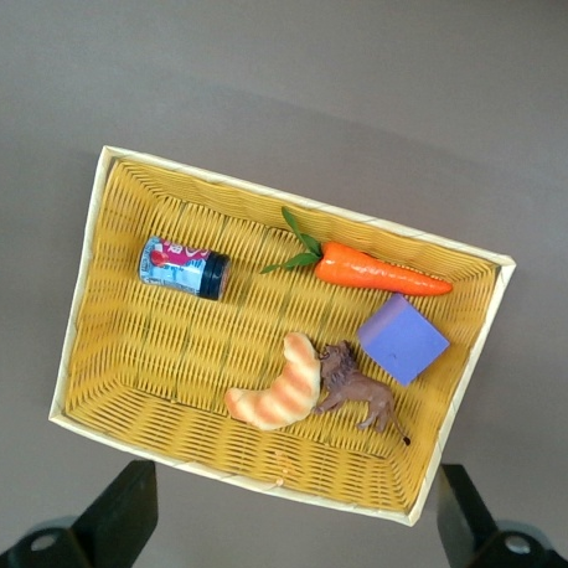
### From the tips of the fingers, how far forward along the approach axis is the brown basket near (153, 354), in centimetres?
About 35.7 centimetres along the axis.

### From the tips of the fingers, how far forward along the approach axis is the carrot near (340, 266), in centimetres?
About 31.6 centimetres along the axis.

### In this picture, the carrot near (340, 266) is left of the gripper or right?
I'd say right.

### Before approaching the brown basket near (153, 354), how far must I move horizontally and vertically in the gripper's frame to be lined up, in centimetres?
Go 18.3 centimetres to the left and 4.1 centimetres down.

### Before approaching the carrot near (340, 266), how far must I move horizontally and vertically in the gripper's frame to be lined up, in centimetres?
The alignment correction needed for the carrot near (340, 266) in gripper coordinates is 2.0 centimetres to the right and 5.6 centimetres up.

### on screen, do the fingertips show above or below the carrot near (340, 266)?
In the camera image, the fingertips are below the carrot near (340, 266).

